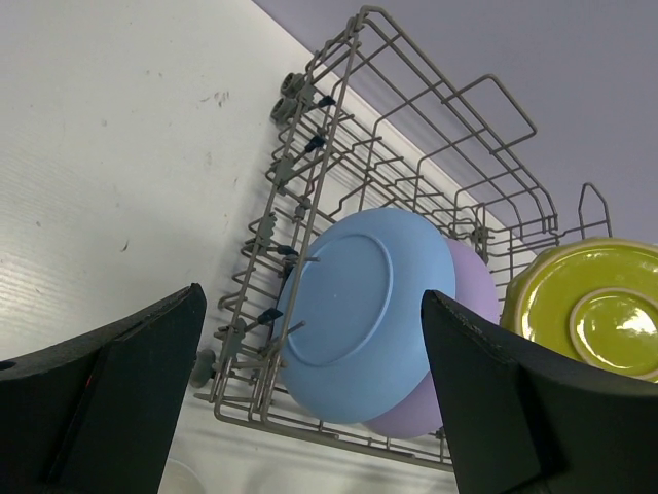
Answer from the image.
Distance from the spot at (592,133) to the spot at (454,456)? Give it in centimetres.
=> About 69.1 centimetres apart.
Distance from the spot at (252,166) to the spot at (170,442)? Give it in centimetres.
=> About 40.3 centimetres apart.
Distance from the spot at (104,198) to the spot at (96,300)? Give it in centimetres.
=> About 9.4 centimetres apart.
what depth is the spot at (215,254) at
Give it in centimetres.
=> Close to 43.1 centimetres.
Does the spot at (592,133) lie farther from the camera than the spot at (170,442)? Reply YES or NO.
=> YES
